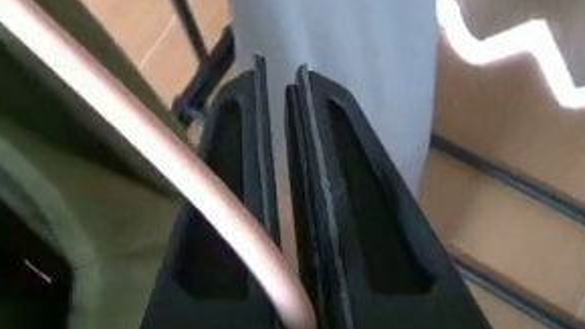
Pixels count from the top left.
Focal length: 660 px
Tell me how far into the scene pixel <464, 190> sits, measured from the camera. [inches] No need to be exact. Maybe 42 inches.
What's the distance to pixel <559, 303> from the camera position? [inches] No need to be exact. Close to 40 inches.
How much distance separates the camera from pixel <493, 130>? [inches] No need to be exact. Somewhere near 43 inches.
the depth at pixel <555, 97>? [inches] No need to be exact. 43 inches.
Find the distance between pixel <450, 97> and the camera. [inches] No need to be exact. The depth is 44 inches.
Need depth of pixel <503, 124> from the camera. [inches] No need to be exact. 43 inches or so.
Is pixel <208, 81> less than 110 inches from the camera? yes
